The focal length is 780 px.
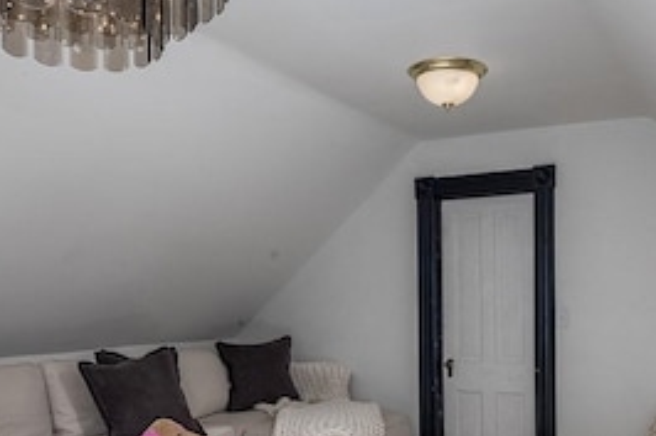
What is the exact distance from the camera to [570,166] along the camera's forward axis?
5.04 metres

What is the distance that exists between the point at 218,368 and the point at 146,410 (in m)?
1.08

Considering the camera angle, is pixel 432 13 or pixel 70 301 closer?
pixel 432 13

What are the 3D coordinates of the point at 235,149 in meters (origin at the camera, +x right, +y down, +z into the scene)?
(-0.48, -0.36, 4.39)

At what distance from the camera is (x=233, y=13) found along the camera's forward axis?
336 cm

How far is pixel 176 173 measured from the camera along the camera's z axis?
14.0ft

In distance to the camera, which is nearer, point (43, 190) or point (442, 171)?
point (43, 190)

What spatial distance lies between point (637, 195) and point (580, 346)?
3.37 ft

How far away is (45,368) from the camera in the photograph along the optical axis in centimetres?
448

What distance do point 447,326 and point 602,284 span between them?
3.68 feet

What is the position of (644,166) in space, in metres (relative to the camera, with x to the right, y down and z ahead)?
(2.00, -0.32, 4.80)

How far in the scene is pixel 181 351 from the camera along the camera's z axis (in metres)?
5.40

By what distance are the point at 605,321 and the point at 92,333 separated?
10.7 feet

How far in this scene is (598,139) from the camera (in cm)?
497

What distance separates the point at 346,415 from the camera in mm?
4692

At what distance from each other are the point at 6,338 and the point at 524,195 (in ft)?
10.8

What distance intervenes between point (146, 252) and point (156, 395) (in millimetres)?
830

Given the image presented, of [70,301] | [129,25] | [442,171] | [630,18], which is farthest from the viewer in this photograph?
[442,171]

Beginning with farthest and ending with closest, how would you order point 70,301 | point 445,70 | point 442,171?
1. point 442,171
2. point 70,301
3. point 445,70

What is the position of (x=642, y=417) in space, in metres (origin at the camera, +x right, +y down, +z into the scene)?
(1.98, 1.26, 4.63)

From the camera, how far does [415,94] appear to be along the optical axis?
442cm

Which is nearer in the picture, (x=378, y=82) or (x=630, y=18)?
(x=630, y=18)

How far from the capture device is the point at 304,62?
3914 millimetres
